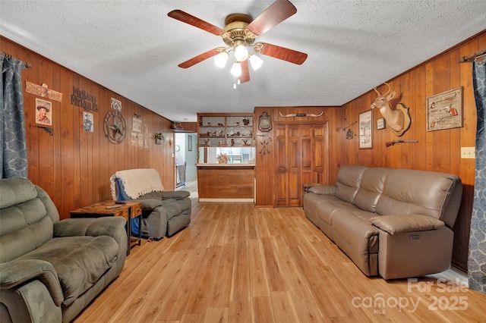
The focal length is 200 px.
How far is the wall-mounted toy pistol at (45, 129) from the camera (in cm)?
242.4
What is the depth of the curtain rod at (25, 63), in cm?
201.6
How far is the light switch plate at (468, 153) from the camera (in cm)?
210.4
